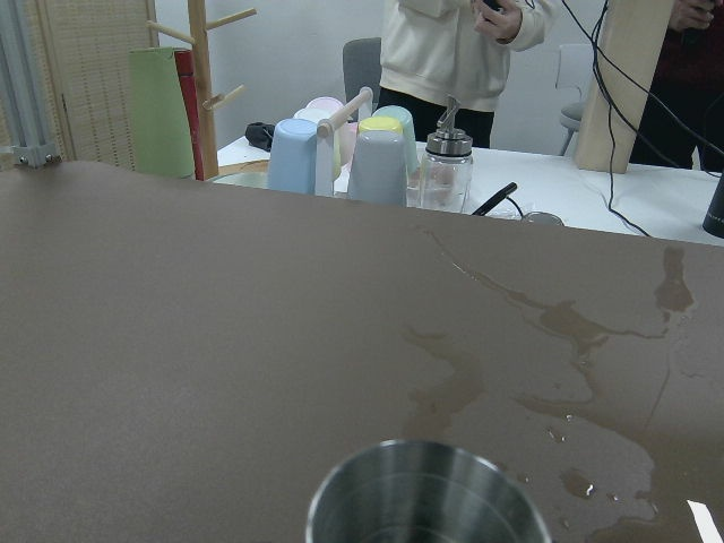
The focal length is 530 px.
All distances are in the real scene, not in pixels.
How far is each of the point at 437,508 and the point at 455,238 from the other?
0.300 metres

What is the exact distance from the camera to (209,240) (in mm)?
470

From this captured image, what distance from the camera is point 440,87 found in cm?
147.0

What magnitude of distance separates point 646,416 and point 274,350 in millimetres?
224

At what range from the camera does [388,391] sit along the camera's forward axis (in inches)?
12.14

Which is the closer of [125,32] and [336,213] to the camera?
[336,213]

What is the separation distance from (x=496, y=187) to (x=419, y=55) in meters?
0.657

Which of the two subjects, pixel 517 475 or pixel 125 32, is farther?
pixel 125 32

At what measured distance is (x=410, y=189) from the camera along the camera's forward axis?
2.131ft

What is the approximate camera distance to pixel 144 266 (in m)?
0.423

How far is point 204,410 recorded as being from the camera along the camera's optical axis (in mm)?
288

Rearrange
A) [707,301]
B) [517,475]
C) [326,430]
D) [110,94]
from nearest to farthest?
[517,475] → [326,430] → [707,301] → [110,94]

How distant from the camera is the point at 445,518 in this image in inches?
9.33

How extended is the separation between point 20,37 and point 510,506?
2.078 feet

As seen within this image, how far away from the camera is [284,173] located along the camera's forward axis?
622mm

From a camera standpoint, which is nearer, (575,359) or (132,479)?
(132,479)

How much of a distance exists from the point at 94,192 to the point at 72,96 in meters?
1.005

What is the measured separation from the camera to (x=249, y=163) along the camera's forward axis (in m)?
0.968

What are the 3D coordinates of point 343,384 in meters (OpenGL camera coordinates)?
(-0.011, -0.065, -0.312)

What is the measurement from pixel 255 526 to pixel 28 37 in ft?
1.903

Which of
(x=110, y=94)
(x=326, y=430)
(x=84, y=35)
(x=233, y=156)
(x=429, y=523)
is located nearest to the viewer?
(x=429, y=523)

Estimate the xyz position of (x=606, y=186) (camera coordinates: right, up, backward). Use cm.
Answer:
(46.4, 16.8, -100.0)

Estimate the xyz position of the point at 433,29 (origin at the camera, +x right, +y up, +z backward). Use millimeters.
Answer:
(190, 652, -1402)
